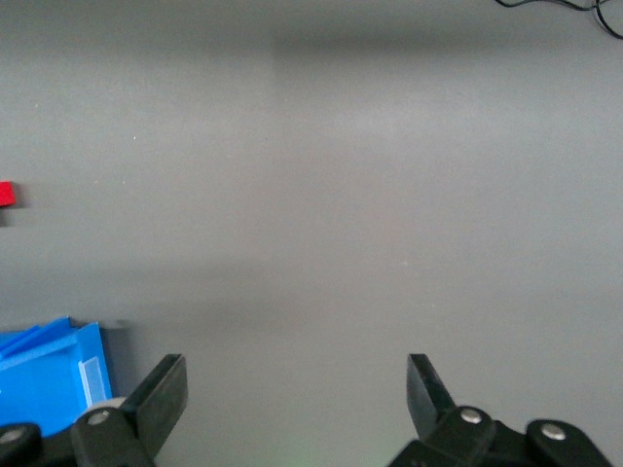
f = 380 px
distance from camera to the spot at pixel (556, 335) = 62 cm
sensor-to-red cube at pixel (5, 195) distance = 57 cm
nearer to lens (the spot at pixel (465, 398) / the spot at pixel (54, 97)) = the spot at pixel (54, 97)
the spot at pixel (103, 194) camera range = 58 cm
